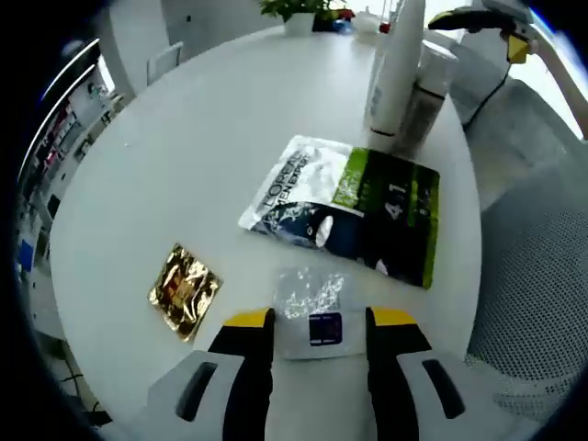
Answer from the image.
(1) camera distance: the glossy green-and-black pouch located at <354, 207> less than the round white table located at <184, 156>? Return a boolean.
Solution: true
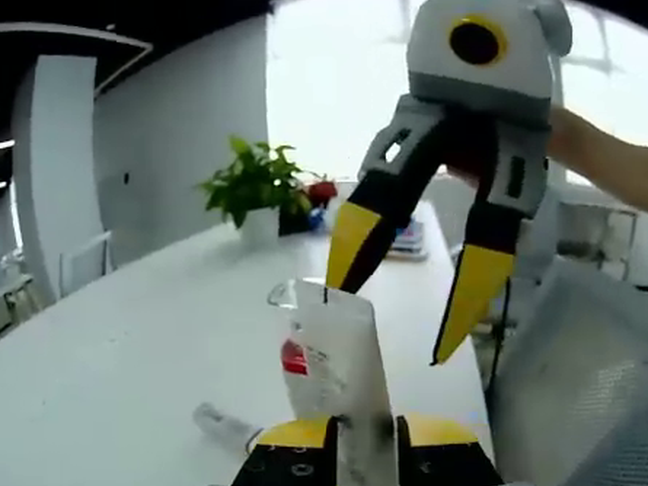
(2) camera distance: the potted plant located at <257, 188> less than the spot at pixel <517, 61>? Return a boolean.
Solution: false
